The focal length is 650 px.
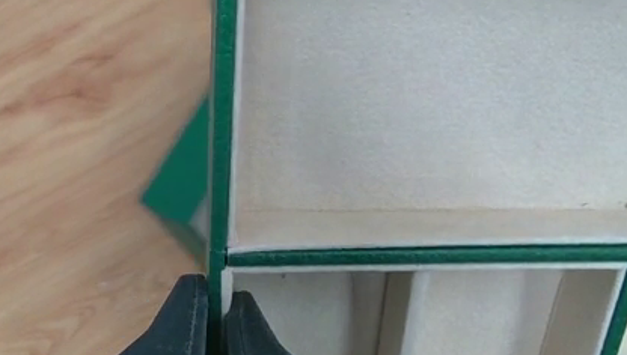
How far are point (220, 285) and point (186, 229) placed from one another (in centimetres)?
17.4

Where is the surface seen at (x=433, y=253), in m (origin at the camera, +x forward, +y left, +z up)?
(0.133, -0.023, -0.015)

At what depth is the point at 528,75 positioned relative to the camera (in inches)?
5.68

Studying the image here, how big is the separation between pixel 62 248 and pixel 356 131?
41.1 cm

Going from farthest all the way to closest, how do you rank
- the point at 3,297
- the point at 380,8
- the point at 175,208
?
1. the point at 3,297
2. the point at 175,208
3. the point at 380,8

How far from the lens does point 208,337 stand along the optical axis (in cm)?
10.9

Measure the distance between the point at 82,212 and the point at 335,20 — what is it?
1.371ft

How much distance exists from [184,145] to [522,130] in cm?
18.3

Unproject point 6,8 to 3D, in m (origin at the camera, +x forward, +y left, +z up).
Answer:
(0.554, 0.273, 0.152)

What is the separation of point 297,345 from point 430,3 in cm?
8.2

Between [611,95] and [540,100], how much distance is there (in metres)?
0.016

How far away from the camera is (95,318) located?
475 mm

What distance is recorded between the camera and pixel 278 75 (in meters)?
0.134

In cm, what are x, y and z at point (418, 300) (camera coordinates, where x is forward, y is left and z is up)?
(14.7, -2.3, -2.7)

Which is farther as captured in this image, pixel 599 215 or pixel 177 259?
pixel 177 259

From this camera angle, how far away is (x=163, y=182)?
0.291 meters

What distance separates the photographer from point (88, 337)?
0.470m

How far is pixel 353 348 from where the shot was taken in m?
0.160

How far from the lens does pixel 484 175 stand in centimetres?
14.9

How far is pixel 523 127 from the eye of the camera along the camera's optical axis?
148 mm

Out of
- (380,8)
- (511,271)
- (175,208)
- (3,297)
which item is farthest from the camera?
(3,297)
